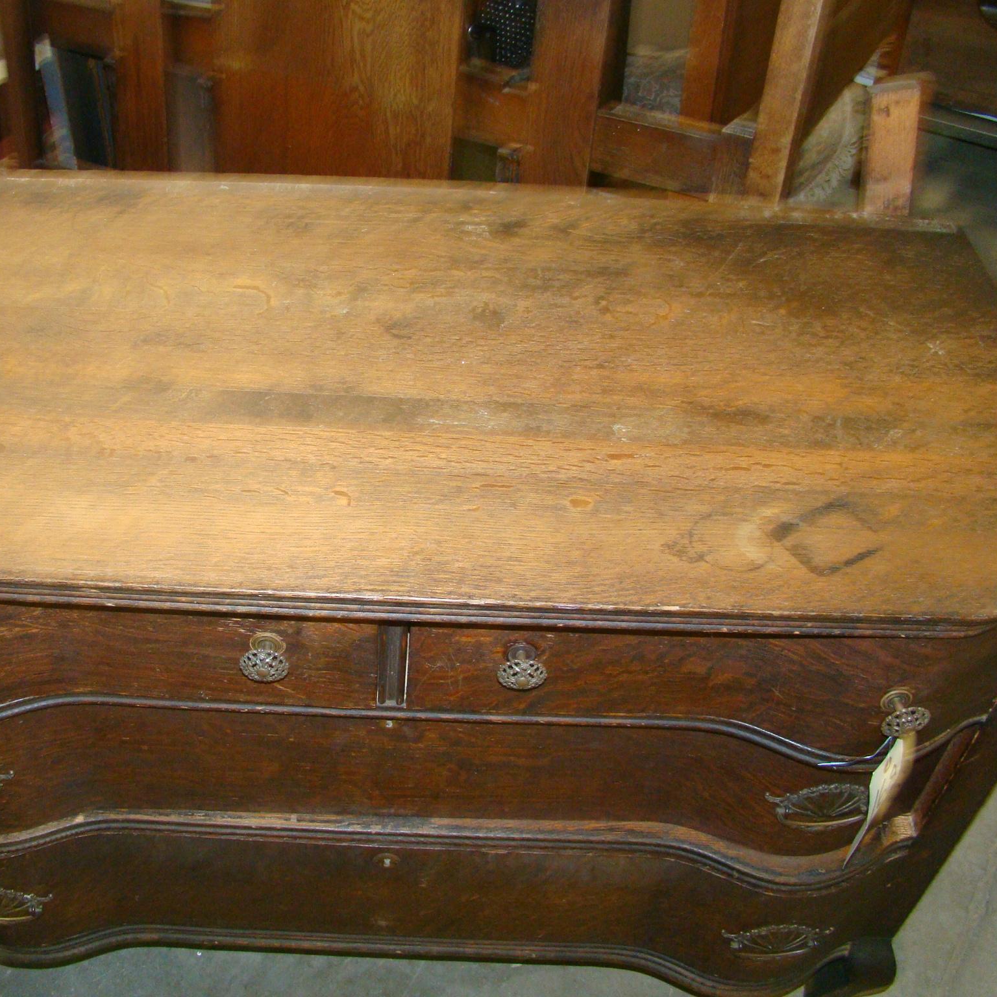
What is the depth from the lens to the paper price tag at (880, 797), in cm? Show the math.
Opposite edges: (916, 741), (845, 859)
True size parallel to the image plane ≈ 14.0 cm
Size in pixels = √((916 - 845)² + (859 - 741)²) = 138 px
Focal length ≈ 1140 px
Distance from the camera = focal length × true size / size in pixels = 1140 × 14.0 / 138 = 115.7 cm
